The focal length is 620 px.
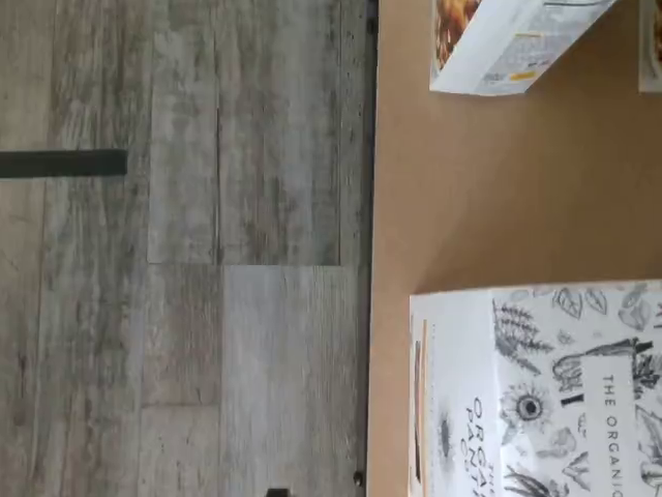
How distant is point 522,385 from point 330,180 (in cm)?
28.6

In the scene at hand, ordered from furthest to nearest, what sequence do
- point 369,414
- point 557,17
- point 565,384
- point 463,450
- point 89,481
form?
point 89,481 > point 369,414 > point 557,17 > point 463,450 > point 565,384

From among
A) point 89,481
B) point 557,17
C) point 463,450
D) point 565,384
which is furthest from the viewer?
point 89,481

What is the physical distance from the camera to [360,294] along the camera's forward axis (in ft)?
1.451

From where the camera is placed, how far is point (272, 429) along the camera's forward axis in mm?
432

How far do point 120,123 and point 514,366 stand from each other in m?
0.355

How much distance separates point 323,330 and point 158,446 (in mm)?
136

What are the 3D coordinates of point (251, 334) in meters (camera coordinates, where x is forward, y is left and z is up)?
(0.436, 0.062, -0.052)

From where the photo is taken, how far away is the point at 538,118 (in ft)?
1.245

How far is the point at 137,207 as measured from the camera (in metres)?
0.440

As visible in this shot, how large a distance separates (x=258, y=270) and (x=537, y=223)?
0.624ft

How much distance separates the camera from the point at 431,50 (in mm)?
371

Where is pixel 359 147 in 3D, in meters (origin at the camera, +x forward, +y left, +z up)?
(0.450, -0.014, 0.081)

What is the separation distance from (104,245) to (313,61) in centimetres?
19.8

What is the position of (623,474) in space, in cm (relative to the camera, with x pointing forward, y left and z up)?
(17.9, -8.1, -6.1)

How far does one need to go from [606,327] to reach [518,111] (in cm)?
22.5

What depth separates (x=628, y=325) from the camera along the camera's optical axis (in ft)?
0.606

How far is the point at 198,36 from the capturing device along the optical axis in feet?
1.481

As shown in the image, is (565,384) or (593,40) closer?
(565,384)

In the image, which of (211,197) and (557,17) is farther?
(211,197)

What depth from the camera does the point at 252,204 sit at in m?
0.444

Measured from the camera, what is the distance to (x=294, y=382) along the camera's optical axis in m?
0.435
